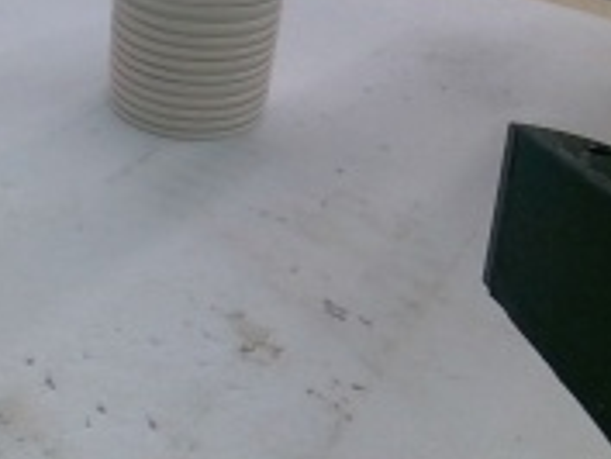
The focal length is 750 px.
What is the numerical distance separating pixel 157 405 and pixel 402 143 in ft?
0.601

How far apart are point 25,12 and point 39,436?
280 mm

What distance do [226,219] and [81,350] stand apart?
0.266ft

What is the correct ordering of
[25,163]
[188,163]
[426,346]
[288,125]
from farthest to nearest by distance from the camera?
1. [288,125]
2. [188,163]
3. [25,163]
4. [426,346]

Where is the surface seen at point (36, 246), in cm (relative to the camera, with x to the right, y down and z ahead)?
(-8.9, 0.6, 23.9)

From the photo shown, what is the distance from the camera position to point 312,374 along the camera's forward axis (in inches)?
8.76

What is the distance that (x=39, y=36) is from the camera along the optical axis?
1.203 ft

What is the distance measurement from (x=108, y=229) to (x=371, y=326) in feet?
0.303

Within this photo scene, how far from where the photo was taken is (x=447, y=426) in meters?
0.219

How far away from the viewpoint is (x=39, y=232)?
0.804ft

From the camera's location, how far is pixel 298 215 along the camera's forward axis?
28.3 centimetres

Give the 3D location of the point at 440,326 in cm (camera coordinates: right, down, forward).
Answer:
(4.0, 2.9, 25.0)

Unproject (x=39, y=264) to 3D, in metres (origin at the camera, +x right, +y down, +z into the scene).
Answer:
(-0.085, 0.012, 0.233)

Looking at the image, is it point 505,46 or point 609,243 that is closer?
point 609,243

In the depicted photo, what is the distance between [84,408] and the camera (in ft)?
0.638

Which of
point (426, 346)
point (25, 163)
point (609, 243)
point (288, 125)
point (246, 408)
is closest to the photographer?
point (609, 243)

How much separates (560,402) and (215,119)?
16.1 centimetres

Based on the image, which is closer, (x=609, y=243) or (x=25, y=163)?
(x=609, y=243)

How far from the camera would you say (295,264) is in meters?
0.260

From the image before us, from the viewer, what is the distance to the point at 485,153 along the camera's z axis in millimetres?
348

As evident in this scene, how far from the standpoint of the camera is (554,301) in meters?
0.104

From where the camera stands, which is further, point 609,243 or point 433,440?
point 433,440
